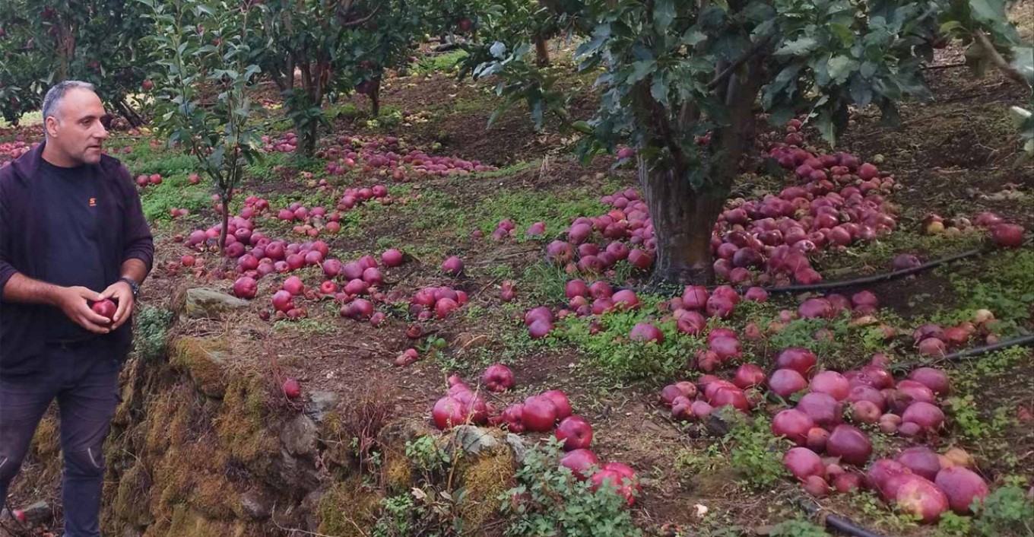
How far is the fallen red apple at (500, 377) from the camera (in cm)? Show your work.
Opposite edges: (481, 377), (514, 377)
Physical span ≈ 13.9 cm
Span in the image = 514 - 481 = 33 px
Focal length ≈ 820 px
Distance from the camera = focal length · physical span / span in the image = 820 · 13.9 / 33 = 345.4 cm
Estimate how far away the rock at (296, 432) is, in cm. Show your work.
Opposite edges: (300, 414), (300, 456)
Physical span ≈ 17.8 cm
Span in the image = 456 - 414 = 42 px
Distance from the camera = focal length · physical span / span in the image = 820 · 17.8 / 42 = 347.5 cm
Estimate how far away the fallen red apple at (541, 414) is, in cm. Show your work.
Opposite edges: (539, 395), (539, 432)
Physical span ≈ 13.6 cm
Span in the image = 432 - 395 = 37 px
Distance from the camera = focal length · physical span / span in the image = 820 · 13.6 / 37 = 301.4 cm
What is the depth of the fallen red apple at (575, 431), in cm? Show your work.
Opposite edges: (554, 433), (592, 433)
Physical span ≈ 13.3 cm
Span in the image = 592 - 554 = 38 px
Distance from the camera = focal length · physical span / span in the image = 820 · 13.3 / 38 = 287.0 cm
